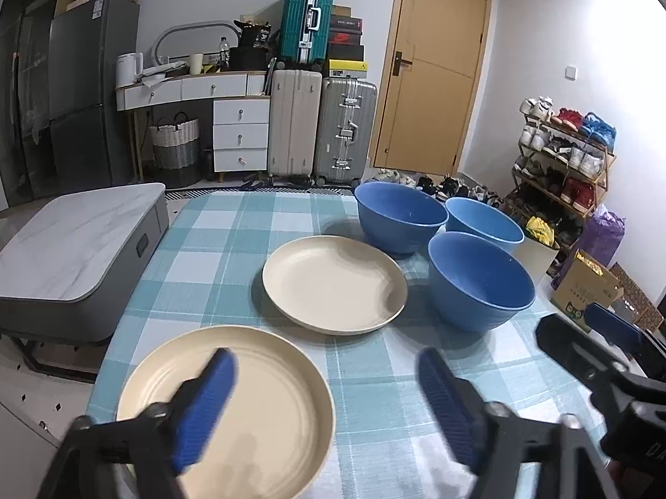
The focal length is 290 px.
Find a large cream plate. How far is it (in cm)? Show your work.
Location: (335, 285)
Edges: (264, 285), (406, 285)
Span in pixels = 406 - 264 = 142 px
Physical span ≈ 19.4 cm
Distance = focal length × physical span / span in pixels = 290 × 19.4 / 142 = 39.6 cm
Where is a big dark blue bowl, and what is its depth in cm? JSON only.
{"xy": [402, 207], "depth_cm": 53.1}
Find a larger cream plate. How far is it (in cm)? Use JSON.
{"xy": [267, 447], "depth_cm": 21.5}
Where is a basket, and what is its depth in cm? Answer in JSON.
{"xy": [174, 142], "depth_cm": 144.5}
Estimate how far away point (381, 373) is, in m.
0.300
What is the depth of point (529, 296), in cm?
31.9
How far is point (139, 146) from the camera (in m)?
1.464
